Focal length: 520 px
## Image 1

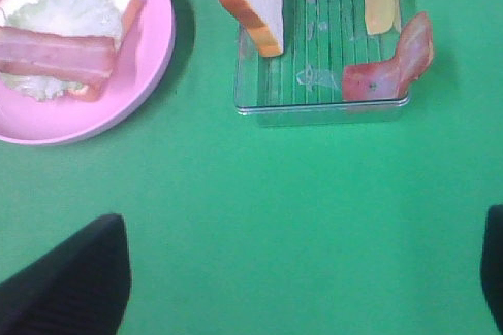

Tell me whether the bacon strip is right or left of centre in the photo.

Left

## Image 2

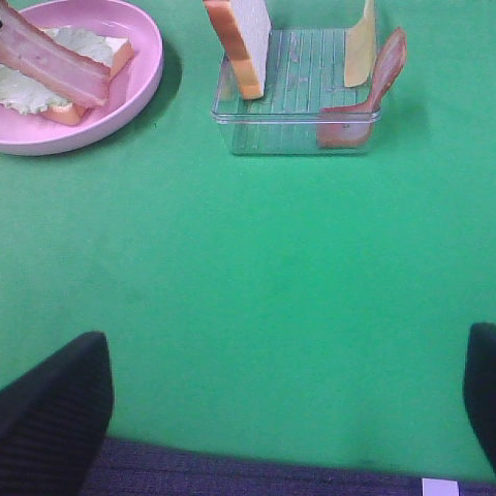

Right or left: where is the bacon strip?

Left

